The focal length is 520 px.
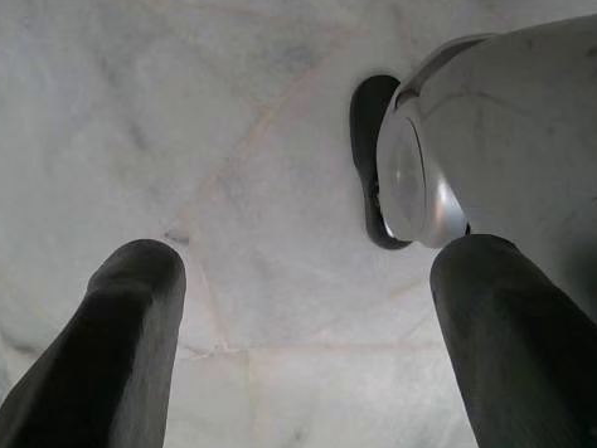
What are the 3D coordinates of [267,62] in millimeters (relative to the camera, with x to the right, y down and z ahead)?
(-34, -176, 560)

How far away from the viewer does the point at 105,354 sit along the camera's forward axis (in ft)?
0.210

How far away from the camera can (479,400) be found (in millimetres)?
85

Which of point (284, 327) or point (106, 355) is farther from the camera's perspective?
point (284, 327)

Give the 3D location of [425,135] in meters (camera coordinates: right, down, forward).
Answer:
(0.055, -0.039, 0.227)

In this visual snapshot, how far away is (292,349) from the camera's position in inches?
24.14

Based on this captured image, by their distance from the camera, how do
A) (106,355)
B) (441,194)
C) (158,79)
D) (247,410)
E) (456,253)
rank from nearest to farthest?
(106,355)
(456,253)
(441,194)
(158,79)
(247,410)

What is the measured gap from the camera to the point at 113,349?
0.065 metres

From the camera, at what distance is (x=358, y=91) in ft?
1.842

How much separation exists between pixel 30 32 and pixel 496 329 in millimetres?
619

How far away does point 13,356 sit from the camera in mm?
616

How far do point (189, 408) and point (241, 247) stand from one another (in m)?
0.215

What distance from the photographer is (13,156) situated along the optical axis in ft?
1.885

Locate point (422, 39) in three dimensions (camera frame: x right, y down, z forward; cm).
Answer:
(13.2, -19.7, 55.6)

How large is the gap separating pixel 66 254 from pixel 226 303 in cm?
20.0

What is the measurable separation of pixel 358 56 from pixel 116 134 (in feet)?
0.925

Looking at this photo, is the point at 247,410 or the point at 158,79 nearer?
the point at 158,79

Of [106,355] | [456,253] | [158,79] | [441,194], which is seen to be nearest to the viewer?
[106,355]

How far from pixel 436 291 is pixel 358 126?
1.554 feet

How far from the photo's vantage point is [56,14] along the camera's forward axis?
550 mm

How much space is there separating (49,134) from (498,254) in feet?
1.917

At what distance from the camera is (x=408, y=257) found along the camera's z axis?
59.7 cm

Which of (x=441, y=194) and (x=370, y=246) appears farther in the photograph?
(x=370, y=246)
